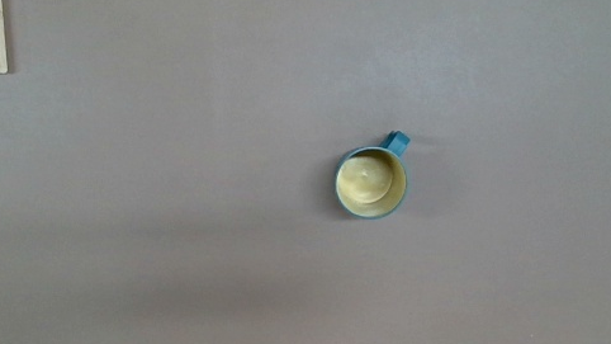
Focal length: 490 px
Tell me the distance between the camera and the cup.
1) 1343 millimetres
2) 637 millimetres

2) 637 millimetres

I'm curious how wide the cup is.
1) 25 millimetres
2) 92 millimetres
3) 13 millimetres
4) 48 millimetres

2) 92 millimetres

